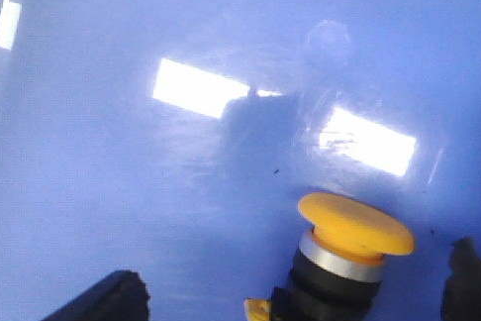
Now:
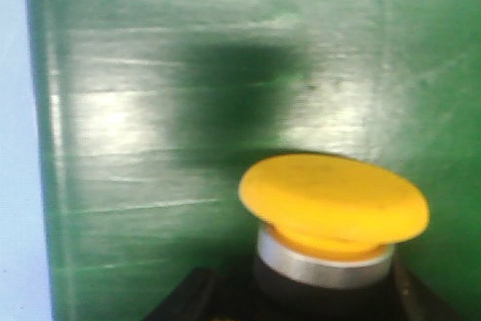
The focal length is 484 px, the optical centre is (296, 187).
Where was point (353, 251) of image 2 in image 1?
moved
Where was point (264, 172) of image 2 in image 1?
moved
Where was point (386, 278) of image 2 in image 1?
on the gripper
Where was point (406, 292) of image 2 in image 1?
on the gripper
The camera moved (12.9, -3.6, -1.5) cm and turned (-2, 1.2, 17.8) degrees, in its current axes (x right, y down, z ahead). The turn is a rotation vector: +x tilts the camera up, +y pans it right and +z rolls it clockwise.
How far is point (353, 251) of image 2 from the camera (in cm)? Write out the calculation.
Same point in image 1: it moved, so can't triangulate
Estimated depth ≈ 10.4 cm
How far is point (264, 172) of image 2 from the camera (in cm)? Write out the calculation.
Same point in image 1: it moved, so can't triangulate
Estimated depth ≈ 11.3 cm
